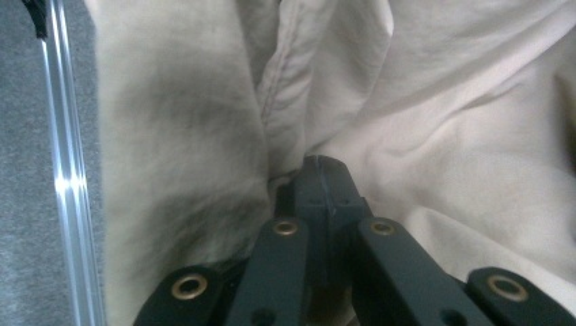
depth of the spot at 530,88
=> 0.151 metres
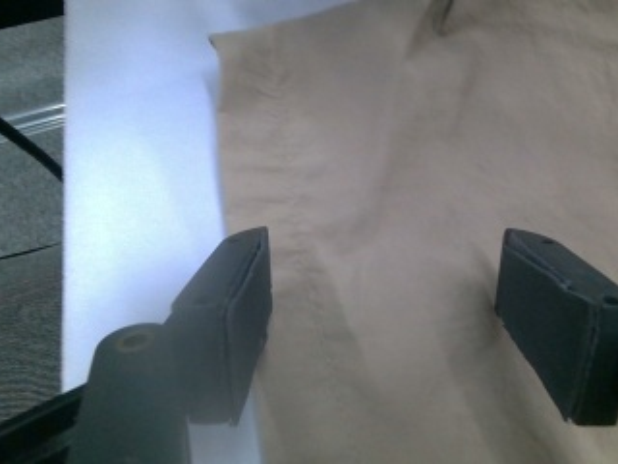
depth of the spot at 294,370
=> 0.091 metres
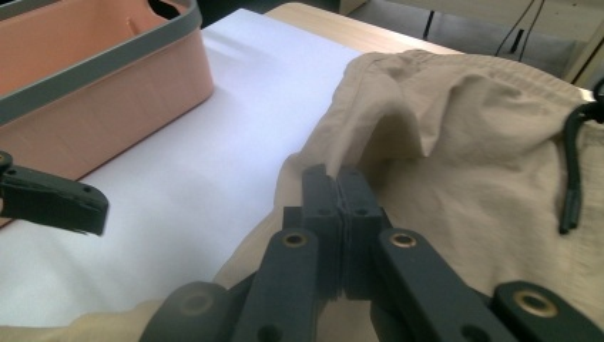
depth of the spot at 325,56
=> 0.361 metres
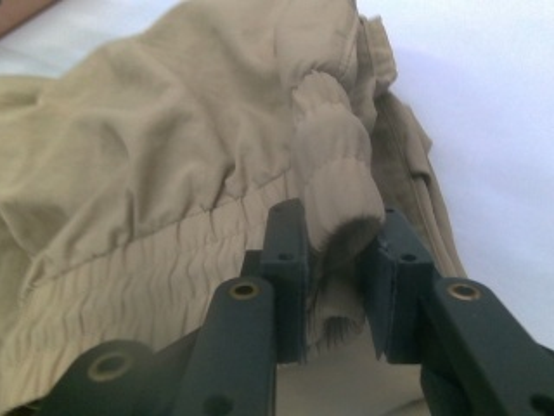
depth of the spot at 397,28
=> 0.291 metres
